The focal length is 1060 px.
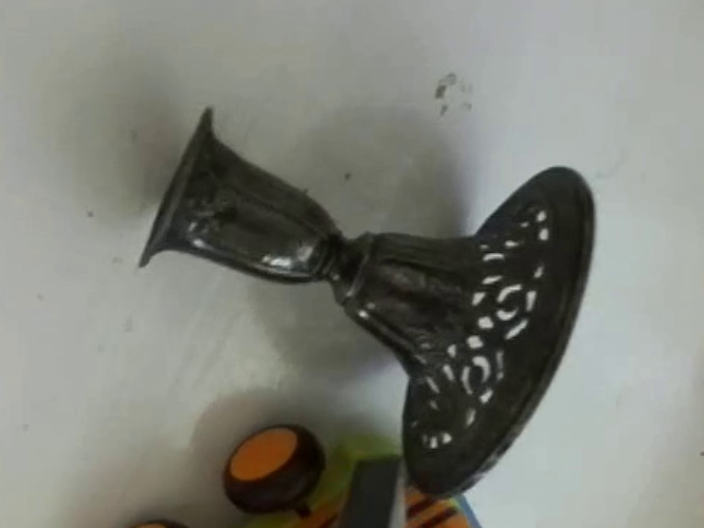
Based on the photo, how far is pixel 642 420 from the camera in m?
0.380

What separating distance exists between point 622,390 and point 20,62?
0.224 m

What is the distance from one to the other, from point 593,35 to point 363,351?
12.0 centimetres

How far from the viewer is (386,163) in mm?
306

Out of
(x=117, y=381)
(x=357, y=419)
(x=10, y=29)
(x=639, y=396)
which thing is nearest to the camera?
(x=10, y=29)

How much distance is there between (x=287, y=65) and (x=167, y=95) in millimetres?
32

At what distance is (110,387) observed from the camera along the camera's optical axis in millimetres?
290

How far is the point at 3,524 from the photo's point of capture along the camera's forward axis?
11.35 inches

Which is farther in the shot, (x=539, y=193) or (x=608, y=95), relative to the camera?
(x=608, y=95)

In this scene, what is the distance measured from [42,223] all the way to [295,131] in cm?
6.8

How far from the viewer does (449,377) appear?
0.263 meters

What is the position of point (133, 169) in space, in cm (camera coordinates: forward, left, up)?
(27.7, 5.3, 2.3)

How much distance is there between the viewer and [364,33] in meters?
0.292

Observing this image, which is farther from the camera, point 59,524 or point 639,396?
point 639,396

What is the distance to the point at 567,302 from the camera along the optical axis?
0.250 m

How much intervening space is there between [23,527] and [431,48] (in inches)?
6.73

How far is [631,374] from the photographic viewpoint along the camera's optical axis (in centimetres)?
37.1

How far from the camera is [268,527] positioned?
1.009 ft

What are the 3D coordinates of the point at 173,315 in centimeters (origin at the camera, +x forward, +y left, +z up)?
(29.2, 4.7, -1.4)

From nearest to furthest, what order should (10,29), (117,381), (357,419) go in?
(10,29)
(117,381)
(357,419)

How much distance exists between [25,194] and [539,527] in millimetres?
211

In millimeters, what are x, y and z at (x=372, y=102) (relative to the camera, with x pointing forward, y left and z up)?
(299, -6, 44)

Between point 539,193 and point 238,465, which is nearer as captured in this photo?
point 539,193
